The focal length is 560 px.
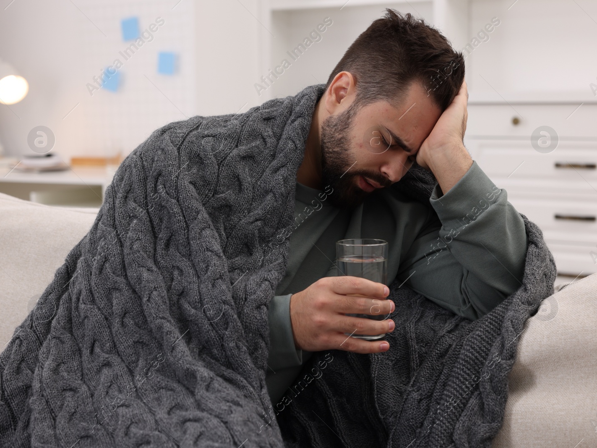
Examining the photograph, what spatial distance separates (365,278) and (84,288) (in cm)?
49

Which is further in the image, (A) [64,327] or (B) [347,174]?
(B) [347,174]

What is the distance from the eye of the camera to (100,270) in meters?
1.00

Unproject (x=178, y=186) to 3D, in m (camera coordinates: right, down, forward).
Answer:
(-0.23, -0.07, 1.06)

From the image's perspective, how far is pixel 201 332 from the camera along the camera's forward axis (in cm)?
94

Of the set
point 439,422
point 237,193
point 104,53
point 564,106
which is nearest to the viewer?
point 439,422

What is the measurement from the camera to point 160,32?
2.92m

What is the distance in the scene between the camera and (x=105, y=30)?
10.0 feet

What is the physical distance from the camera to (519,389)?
3.12 ft

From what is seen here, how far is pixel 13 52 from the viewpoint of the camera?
11.5 feet

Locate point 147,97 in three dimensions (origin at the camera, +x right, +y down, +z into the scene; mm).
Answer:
(-811, -676, 3018)

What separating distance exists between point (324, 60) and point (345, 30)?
0.20 metres

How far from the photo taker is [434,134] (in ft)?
3.80

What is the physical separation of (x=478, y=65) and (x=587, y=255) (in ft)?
3.70

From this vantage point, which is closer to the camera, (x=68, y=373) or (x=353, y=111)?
(x=68, y=373)

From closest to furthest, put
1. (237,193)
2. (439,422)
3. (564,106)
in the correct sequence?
(439,422)
(237,193)
(564,106)

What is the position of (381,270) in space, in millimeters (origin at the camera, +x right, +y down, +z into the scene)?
(141, 78, 960)

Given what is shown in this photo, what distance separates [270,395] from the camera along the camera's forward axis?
1094mm

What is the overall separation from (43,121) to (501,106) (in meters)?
2.61

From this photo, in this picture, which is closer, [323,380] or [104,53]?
[323,380]

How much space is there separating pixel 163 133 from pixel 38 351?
1.59 feet

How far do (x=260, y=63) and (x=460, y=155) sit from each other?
88.7 inches

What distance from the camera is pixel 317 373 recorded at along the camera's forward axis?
43.5 inches
